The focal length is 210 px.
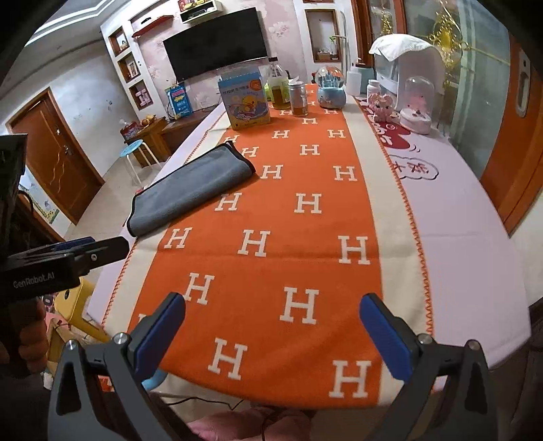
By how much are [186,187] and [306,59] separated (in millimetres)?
2048

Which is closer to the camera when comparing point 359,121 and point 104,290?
point 104,290

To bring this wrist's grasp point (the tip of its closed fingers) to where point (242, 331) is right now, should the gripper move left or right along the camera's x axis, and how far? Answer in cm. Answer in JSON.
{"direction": "left", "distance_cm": 3.9}

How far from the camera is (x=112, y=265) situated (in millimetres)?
355

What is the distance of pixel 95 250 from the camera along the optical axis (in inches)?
4.38

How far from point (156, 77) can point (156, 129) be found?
2.395 feet

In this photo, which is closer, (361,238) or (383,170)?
(361,238)

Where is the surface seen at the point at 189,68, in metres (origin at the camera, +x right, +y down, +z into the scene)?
(-0.943, -1.884, 1.662)

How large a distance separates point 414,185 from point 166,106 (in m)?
2.87

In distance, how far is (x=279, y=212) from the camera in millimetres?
349

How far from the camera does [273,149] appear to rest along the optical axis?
1.571ft

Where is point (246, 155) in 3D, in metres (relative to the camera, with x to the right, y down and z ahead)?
(-0.063, -0.193, 0.485)

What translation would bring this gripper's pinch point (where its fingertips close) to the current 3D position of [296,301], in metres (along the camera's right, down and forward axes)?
(0.030, 0.049, 0.124)

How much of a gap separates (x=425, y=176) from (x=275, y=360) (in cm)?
44.1

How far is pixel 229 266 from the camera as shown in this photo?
303mm

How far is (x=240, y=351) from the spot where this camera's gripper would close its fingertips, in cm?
15.0

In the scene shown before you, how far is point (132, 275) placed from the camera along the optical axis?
0.33 meters

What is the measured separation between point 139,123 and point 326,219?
3092 mm

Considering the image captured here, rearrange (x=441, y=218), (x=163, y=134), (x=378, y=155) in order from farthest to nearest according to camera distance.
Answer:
(x=163, y=134)
(x=378, y=155)
(x=441, y=218)

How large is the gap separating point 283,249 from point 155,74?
2.85 metres

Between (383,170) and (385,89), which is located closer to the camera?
(383,170)

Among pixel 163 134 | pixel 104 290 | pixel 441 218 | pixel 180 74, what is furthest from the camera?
pixel 163 134

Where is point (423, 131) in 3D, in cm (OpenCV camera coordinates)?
(44.1, -29.9, 43.5)

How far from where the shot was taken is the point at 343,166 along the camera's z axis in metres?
0.40

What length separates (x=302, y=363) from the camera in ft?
0.67

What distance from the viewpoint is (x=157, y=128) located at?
2026 millimetres

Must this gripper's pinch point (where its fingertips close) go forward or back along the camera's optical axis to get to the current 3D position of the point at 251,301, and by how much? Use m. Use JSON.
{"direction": "forward", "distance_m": 0.134}
